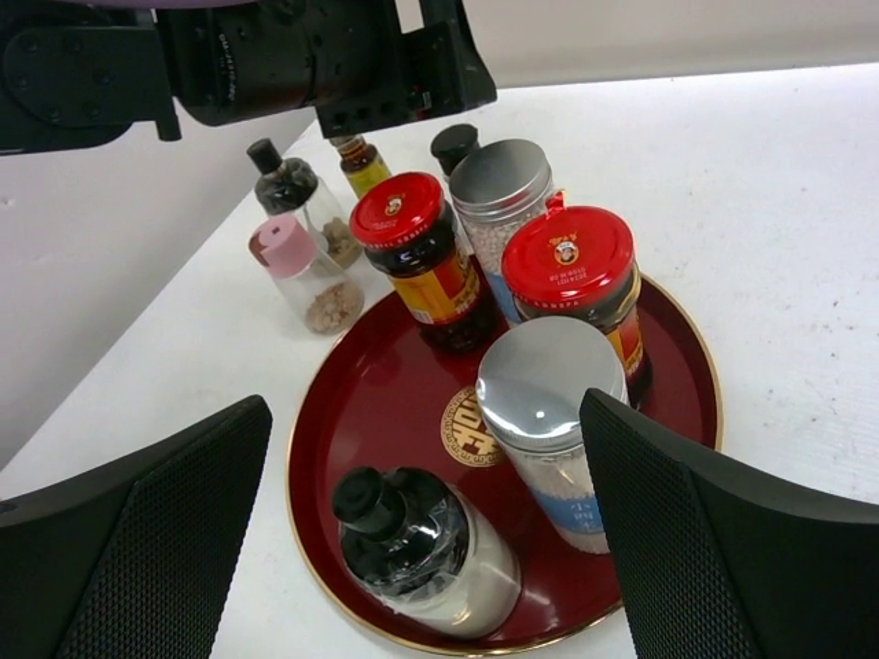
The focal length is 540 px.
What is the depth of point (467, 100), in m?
0.320
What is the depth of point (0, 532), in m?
0.061
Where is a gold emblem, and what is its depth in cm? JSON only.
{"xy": [469, 440], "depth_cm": 38.2}
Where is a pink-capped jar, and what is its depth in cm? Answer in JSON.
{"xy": [316, 287], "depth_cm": 47.5}
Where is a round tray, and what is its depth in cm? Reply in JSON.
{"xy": [386, 404], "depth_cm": 43.1}
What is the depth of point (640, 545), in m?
0.105
